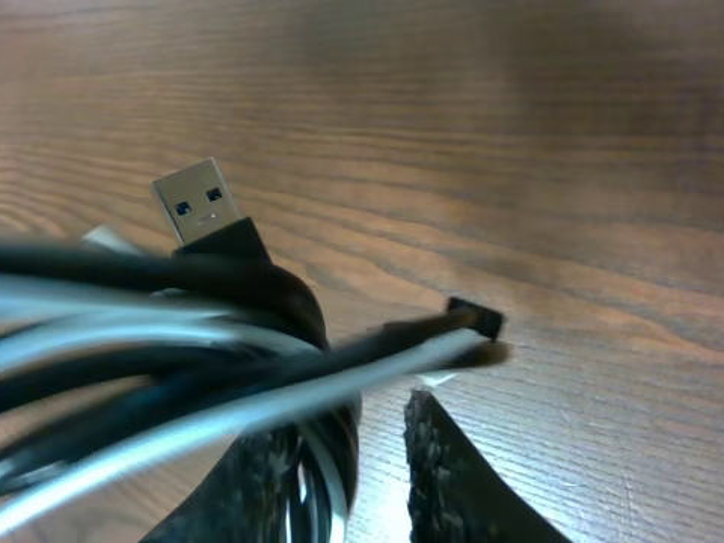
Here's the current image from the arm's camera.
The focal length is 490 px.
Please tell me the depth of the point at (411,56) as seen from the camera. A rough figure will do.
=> about 11 inches
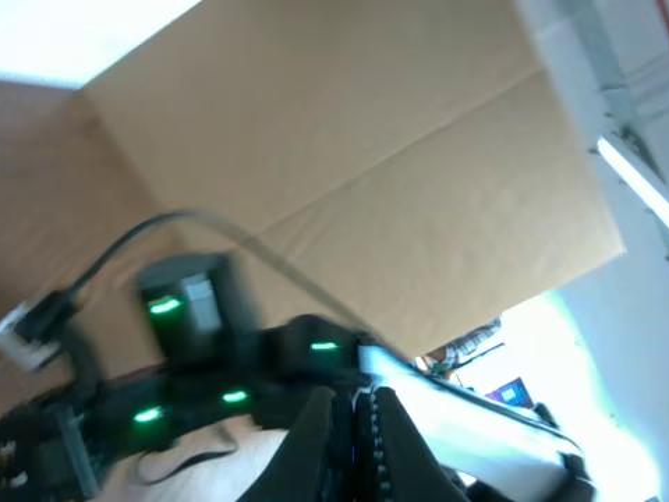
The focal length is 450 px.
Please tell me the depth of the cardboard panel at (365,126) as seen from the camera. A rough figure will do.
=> about 34 inches
